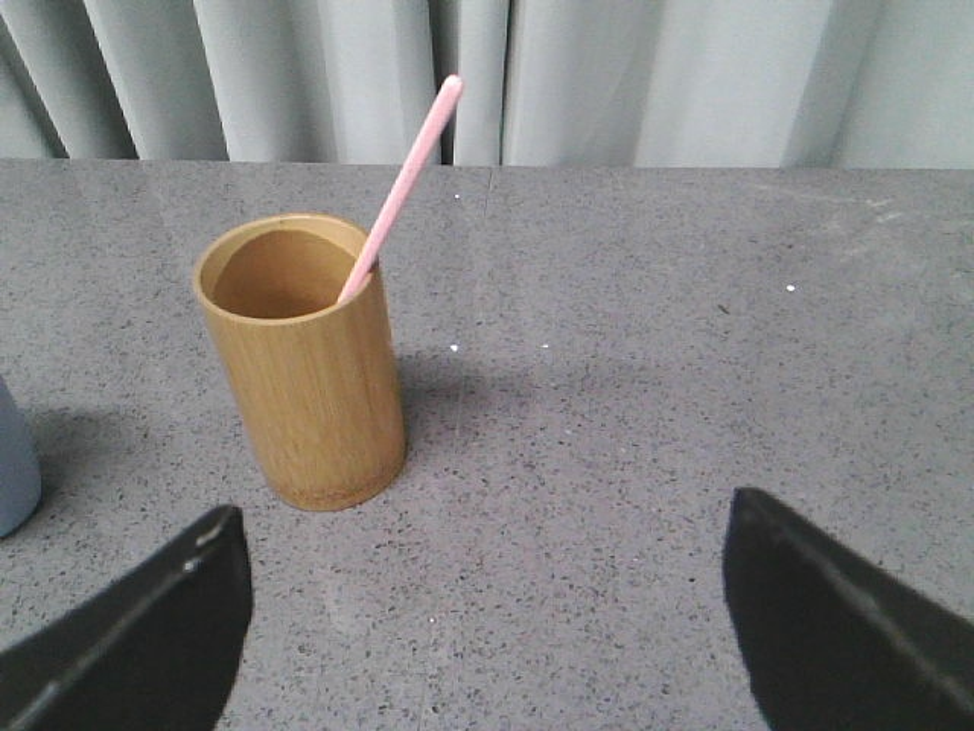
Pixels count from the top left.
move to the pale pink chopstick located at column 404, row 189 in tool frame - 0.035 meters to the left, 0.026 meters up and 0.198 meters forward
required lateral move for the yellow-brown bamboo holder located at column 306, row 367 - Left
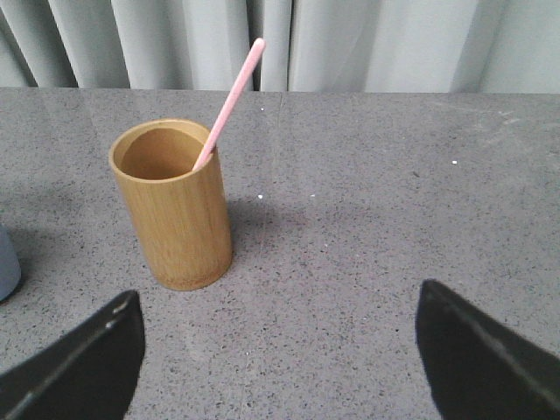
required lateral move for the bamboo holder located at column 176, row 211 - Left
